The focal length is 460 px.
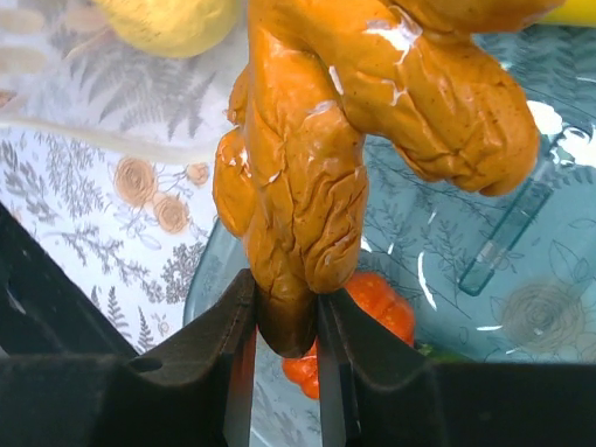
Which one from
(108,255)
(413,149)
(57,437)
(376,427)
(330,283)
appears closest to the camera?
(57,437)

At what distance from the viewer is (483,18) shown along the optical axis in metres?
0.075

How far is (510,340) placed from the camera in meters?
0.267

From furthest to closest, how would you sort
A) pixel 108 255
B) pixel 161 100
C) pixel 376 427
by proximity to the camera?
pixel 108 255 > pixel 161 100 > pixel 376 427

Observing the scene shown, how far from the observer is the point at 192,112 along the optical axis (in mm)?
322

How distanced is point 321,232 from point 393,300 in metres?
0.160

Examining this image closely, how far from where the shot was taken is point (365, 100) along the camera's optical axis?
8.9 centimetres

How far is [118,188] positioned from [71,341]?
15.0cm

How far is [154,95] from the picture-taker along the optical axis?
0.332 m

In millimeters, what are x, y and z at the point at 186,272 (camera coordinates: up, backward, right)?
(-37, -344, -84)

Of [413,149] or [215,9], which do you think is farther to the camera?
[215,9]

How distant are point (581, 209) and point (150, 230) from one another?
285mm

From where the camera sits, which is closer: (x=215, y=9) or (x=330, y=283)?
(x=330, y=283)

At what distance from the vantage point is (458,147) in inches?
3.29

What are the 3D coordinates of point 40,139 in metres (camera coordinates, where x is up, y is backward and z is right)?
(0.071, -0.379, -0.216)

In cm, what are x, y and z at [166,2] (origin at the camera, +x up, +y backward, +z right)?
(10.4, -21.3, -6.2)

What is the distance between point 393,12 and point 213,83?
248 millimetres

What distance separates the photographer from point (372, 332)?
91 millimetres

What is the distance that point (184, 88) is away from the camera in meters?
0.322

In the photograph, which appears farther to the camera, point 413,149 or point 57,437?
point 413,149

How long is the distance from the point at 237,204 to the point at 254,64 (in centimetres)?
4.3

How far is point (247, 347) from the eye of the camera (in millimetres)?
99

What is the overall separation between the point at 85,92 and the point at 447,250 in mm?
292
